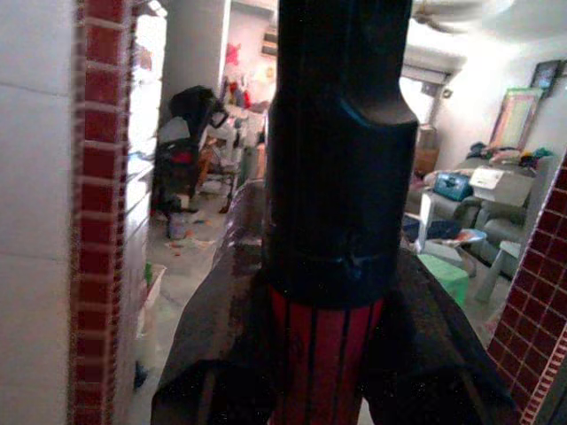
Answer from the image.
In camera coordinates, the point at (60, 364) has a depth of 59.0 cm.
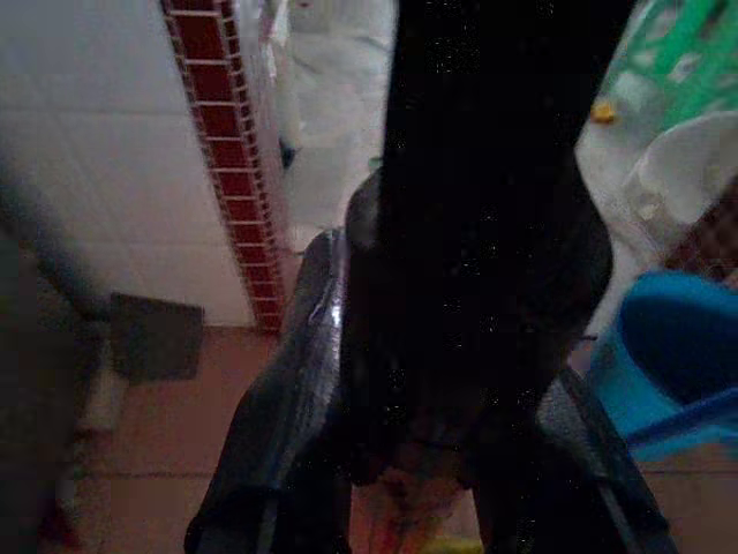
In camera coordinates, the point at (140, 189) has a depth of 66.8 cm.
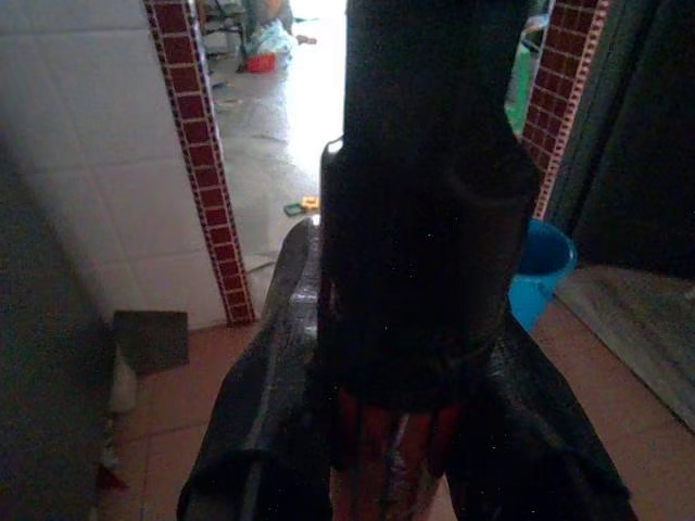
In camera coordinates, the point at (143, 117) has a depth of 83.3 cm.
